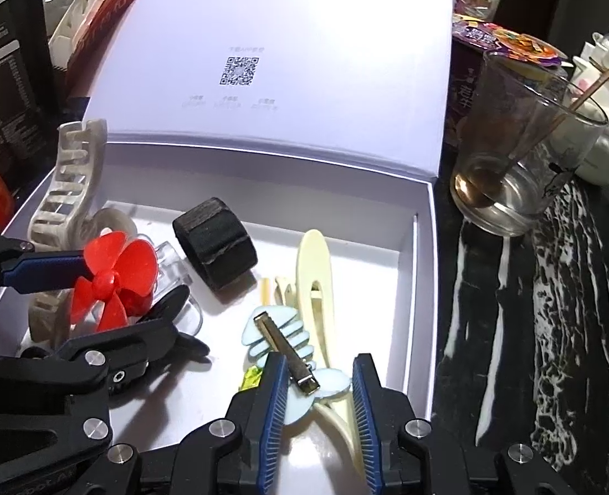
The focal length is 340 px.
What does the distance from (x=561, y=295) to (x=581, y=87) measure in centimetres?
20.4

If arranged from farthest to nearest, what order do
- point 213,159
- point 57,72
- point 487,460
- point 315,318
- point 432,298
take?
point 57,72, point 213,159, point 315,318, point 432,298, point 487,460

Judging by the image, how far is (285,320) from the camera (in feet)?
0.465

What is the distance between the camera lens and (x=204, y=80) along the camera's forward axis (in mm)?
172

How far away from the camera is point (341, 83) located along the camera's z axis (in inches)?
6.35

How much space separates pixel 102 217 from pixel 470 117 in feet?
0.770

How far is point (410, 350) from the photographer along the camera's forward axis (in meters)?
0.126

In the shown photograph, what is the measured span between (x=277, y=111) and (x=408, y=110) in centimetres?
6.6

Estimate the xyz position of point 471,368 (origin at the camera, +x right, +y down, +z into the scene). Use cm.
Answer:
(8.7, 6.3, 15.5)

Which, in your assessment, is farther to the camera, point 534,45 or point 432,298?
point 534,45

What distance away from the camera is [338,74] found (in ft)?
0.530

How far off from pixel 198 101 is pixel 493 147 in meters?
0.177

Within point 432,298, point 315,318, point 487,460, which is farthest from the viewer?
point 315,318

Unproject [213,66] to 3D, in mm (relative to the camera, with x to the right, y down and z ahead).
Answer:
(-53, -104, 172)

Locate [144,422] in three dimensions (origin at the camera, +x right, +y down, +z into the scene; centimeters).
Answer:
(-7.7, 8.1, 13.4)

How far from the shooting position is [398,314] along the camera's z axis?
163mm

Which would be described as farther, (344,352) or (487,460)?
(344,352)

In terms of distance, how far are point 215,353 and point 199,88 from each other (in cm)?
14.3

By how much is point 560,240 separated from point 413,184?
0.159 m

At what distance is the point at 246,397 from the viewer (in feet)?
0.310

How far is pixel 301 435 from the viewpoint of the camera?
0.134 meters

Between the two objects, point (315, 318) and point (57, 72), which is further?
point (57, 72)

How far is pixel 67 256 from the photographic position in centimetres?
12.6
